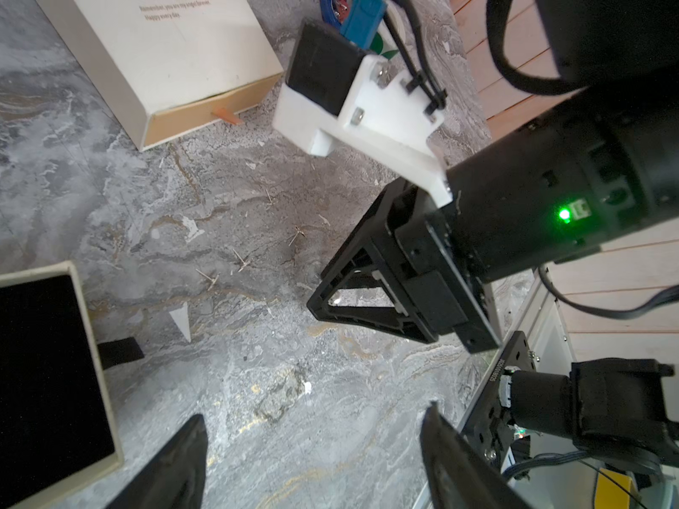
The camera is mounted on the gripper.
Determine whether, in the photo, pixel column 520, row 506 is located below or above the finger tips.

below

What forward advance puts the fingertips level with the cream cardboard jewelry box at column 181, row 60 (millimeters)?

~102 millimeters

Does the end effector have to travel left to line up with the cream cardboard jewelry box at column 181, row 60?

yes

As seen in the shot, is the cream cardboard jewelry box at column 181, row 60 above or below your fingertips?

above

